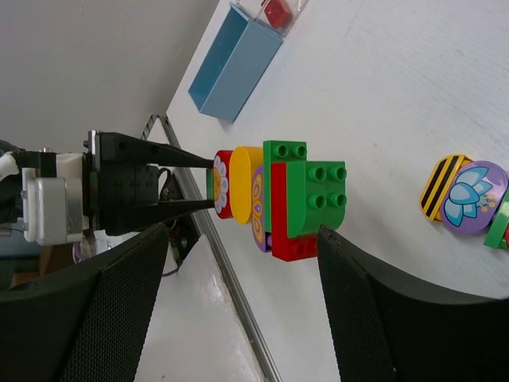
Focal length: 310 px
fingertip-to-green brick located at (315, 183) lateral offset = 4.1 cm to the right
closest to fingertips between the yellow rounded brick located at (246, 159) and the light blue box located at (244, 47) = the yellow rounded brick
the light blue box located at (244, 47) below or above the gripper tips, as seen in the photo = above
